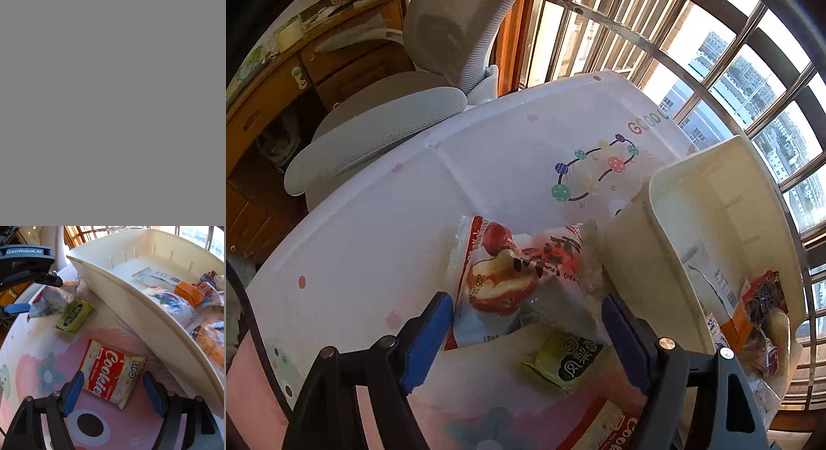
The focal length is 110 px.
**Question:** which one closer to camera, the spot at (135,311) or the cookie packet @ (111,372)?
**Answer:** the spot at (135,311)

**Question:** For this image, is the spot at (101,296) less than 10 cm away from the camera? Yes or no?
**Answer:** no

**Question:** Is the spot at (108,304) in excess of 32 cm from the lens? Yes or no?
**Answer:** no

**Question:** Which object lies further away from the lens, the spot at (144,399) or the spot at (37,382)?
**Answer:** the spot at (37,382)

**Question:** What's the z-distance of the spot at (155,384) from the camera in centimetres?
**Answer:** 8.4 cm

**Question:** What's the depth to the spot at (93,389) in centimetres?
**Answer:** 11.5 cm

